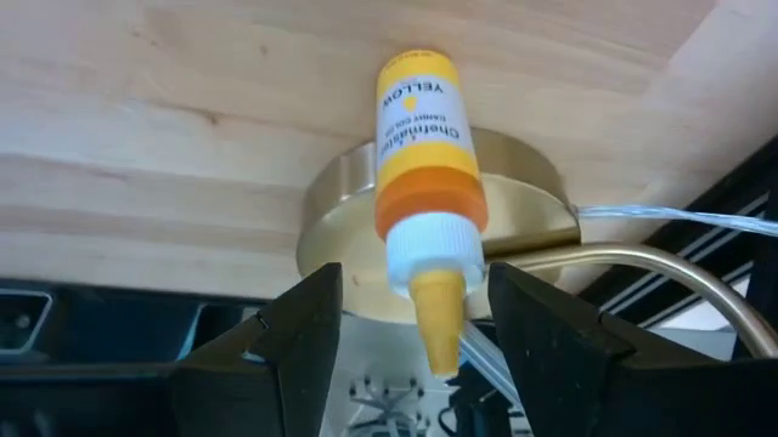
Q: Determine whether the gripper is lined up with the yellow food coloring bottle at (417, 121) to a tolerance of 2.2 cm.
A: No
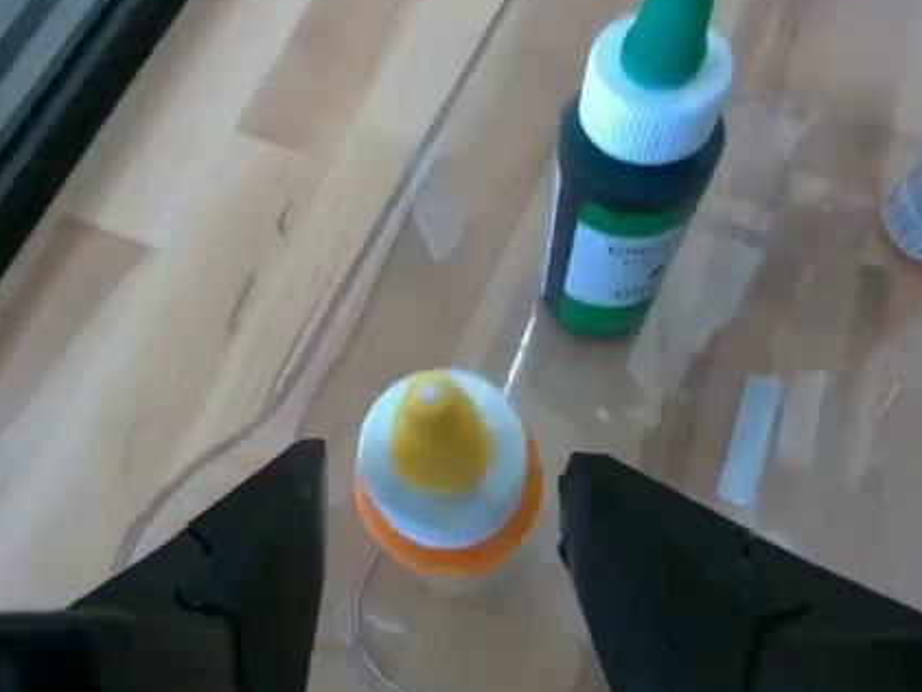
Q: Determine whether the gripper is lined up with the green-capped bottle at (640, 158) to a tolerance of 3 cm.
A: No
